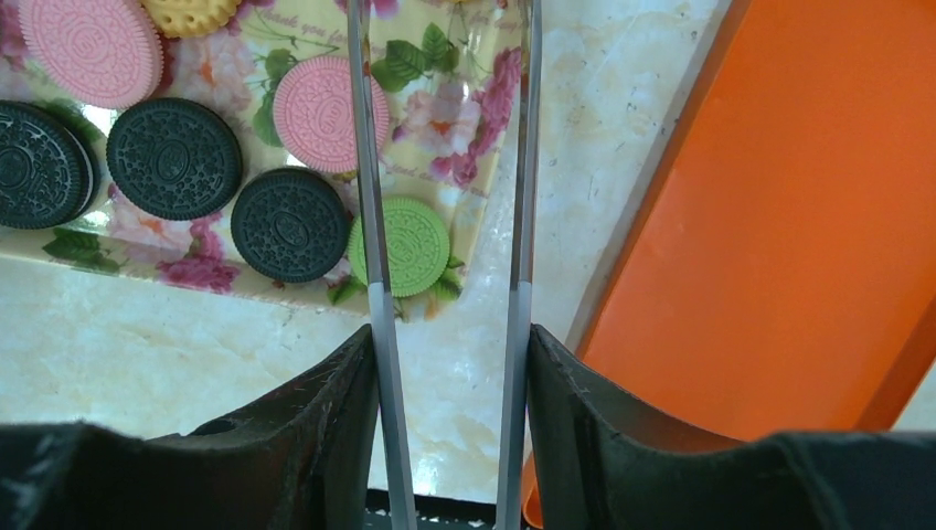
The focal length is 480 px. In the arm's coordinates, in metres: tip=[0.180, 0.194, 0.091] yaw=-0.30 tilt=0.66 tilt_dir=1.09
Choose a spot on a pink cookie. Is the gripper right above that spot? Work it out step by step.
Pink cookie: at (92, 41)
Where the gripper would land: (437, 281)
Offset right in the picture ≈ -0.119 m
Offset up in the picture ≈ 0.092 m
Picture right, in the arm's axes = (cos(yaw), sin(yaw)) = (cos(-0.30), sin(-0.30)) = (0.955, -0.296)
Picture up, in the arm's axes = (-sin(yaw), cos(yaw)) = (0.296, 0.955)
Move = offset right × picture right + offset up × picture up = -0.119 × (0.955, -0.296) + 0.092 × (0.296, 0.955) = (-0.086, 0.123) m
Target = tip + move = (0.180, 0.194) + (-0.086, 0.123) = (0.094, 0.317) m
Distance to move = √((-0.086)² + 0.123²) = 0.150 m
Lined up (within 0.02 m)? 0.150 ≥ 0.02, so no
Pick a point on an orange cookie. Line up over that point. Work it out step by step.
Orange cookie: at (187, 24)
Where the gripper would land: (437, 281)
Offset right in the picture ≈ -0.089 m
Offset up in the picture ≈ 0.099 m
Picture right, in the arm's axes = (cos(yaw), sin(yaw)) = (cos(-0.30), sin(-0.30)) = (0.955, -0.296)
Picture up, in the arm's axes = (-sin(yaw), cos(yaw)) = (0.296, 0.955)
Move = offset right × picture right + offset up × picture up = -0.089 × (0.955, -0.296) + 0.099 × (0.296, 0.955) = (-0.056, 0.121) m
Target = tip + move = (0.180, 0.194) + (-0.056, 0.121) = (0.124, 0.315) m
Distance to move = √((-0.056)² + 0.121²) = 0.133 m
Lined up before moving (within 0.02 m)? 0.133 ≥ 0.02, so no
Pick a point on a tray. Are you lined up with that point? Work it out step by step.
Tray: at (443, 43)
Where the gripper would land: (437, 281)
Offset right in the picture ≈ 0.003 m
Offset up in the picture ≈ 0.099 m
Picture right, in the arm's axes = (cos(yaw), sin(yaw)) = (cos(-0.30), sin(-0.30)) = (0.955, -0.296)
Picture up, in the arm's axes = (-sin(yaw), cos(yaw)) = (0.296, 0.955)
Move = offset right × picture right + offset up × picture up = 0.003 × (0.955, -0.296) + 0.099 × (0.296, 0.955) = (0.032, 0.094) m
Target = tip + move = (0.180, 0.194) + (0.032, 0.094) = (0.212, 0.288) m
Distance to move = √(0.032² + 0.094²) = 0.099 m
Lined up (within 0.02 m)? 0.099 ≥ 0.02, so no
